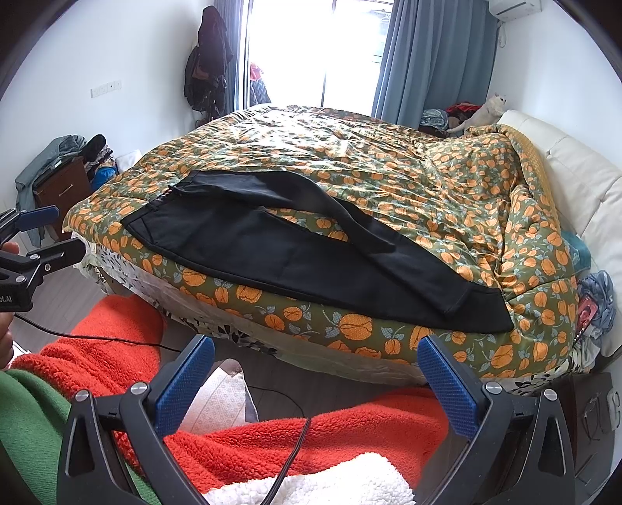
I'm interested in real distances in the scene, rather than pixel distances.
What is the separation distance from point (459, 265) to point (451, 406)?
51.5 cm

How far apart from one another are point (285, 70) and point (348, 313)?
3.407 meters

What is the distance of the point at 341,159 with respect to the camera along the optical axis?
922mm

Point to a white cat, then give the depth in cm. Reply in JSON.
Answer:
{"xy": [482, 113], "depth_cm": 131.0}

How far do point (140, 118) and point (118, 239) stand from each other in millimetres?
2141

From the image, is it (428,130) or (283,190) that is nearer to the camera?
(283,190)

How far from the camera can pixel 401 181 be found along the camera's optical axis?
80.7 cm

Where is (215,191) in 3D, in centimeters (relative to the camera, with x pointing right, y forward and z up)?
(-26.4, 57.5, 20.2)

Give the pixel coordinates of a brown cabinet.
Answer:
(58, 187)

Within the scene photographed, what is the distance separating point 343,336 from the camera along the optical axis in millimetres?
384

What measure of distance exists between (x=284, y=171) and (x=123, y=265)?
1.727 ft

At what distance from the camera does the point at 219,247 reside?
459 mm

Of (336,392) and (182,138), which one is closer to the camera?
(336,392)

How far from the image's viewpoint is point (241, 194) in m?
0.569

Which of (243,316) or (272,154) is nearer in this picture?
(243,316)

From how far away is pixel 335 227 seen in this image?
0.551 meters

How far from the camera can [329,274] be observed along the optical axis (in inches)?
17.18

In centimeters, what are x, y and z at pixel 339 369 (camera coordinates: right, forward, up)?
(5.8, 51.6, -23.6)

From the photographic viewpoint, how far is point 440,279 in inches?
17.43
